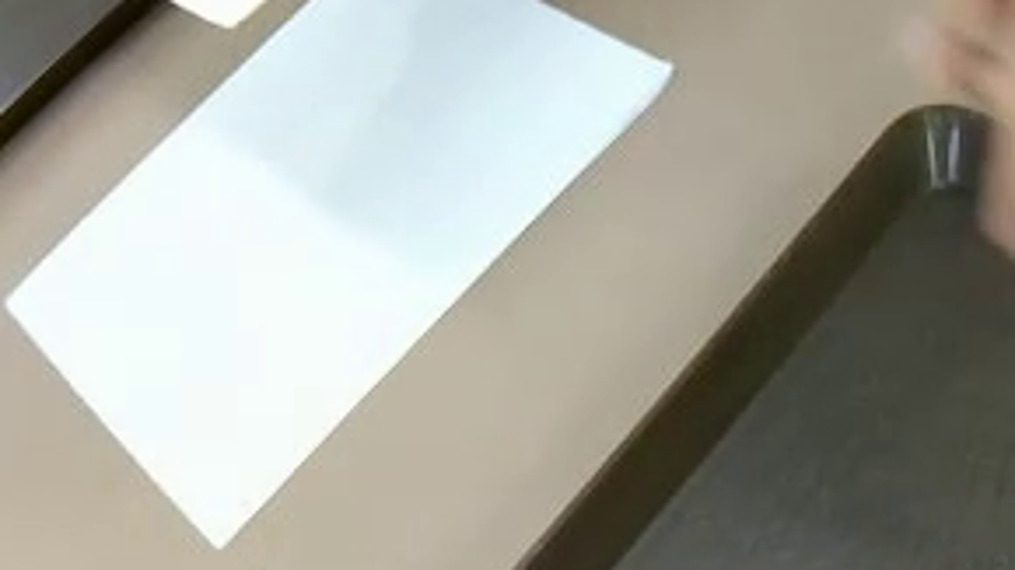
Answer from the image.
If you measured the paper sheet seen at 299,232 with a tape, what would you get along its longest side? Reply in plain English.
The actual length of the paper sheet seen at 299,232 is close to 29.4cm.
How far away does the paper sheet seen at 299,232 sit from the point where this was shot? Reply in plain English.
From where the picture was taken, the paper sheet seen at 299,232 is about 58.2cm away.
